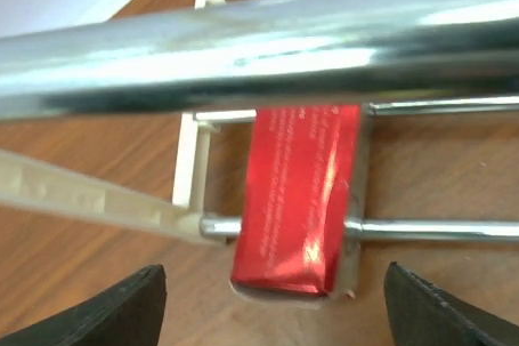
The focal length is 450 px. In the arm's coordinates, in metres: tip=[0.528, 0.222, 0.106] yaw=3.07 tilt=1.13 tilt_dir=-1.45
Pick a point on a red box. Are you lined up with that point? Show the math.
Red box: at (303, 154)
Where the gripper would land if lowered vertically: (278, 277)
Gap right in the image ~ 0.011 m
Gap up in the image ~ 0.042 m
Image right, in the arm's axes = (cos(yaw), sin(yaw)) = (cos(3.07), sin(3.07)) = (-0.997, 0.072)
Image up, in the arm's axes = (-sin(yaw), cos(yaw)) = (-0.072, -0.997)
Move = gap right * image right + gap up * image up = 0.011 * (-0.997, 0.072) + 0.042 * (-0.072, -0.997) = (-0.014, -0.041) m
New position = tip + move = (0.528, 0.222) + (-0.014, -0.041) = (0.514, 0.181) m
Length of the move = sqrt((-0.014)**2 + (-0.041)**2) = 0.043 m
Lined up (within 0.02 m)? 0.043 >= 0.02, so no
